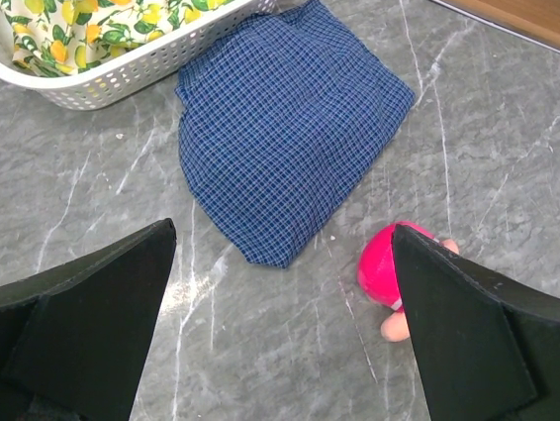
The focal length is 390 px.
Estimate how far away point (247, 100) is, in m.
0.398
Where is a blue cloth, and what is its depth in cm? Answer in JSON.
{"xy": [294, 108], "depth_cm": 41.5}
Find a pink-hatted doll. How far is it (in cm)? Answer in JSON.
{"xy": [375, 272], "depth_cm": 35.7}
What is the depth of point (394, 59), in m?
0.517
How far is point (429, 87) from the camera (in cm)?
51.1
